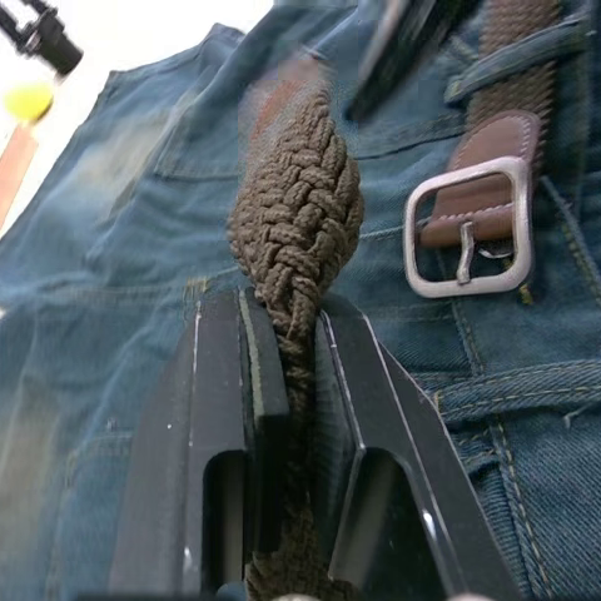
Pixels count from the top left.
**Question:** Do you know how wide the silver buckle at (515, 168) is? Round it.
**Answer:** Probably around 4 cm.

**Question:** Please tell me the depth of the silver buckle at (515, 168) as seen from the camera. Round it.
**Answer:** It's about 16 cm away.

